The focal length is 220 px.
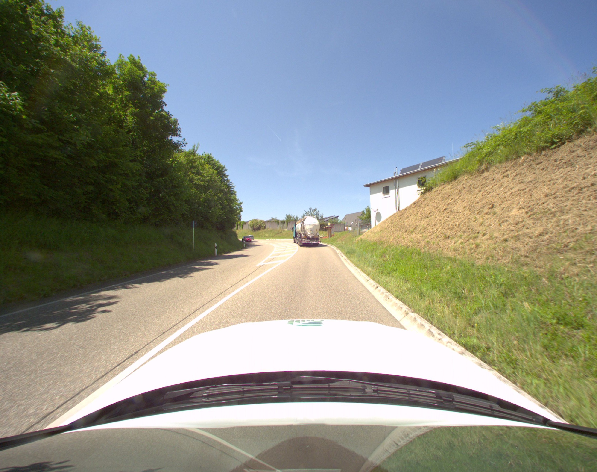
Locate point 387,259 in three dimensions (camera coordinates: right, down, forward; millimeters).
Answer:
(3428, 980, 8991)

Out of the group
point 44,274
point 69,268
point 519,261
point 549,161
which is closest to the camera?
point 519,261

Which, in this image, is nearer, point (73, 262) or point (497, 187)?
point (497, 187)

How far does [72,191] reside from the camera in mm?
9342

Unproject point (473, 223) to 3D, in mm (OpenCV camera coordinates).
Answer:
(5087, -336, 6662)

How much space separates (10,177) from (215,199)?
1947 centimetres

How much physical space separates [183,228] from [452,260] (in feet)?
67.9

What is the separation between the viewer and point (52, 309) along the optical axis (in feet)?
16.0

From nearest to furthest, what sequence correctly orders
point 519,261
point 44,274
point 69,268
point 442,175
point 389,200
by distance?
point 519,261, point 44,274, point 69,268, point 442,175, point 389,200

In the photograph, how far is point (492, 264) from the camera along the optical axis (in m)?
4.44

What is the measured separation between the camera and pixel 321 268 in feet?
34.8

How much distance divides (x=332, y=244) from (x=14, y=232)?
1031 inches

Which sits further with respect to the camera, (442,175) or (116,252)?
(442,175)

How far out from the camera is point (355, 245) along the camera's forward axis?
17.1 m

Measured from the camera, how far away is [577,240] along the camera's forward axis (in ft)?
12.2

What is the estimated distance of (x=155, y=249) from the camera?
13.4 meters

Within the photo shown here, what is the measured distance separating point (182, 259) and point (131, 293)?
8855mm

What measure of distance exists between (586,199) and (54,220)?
54.0 ft

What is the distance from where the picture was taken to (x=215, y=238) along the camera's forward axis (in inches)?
934

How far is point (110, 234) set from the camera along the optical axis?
10.7 m

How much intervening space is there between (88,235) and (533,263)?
14.3 m

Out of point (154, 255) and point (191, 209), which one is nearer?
point (154, 255)

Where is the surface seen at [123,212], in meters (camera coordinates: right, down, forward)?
(-10.60, -1.30, 13.21)
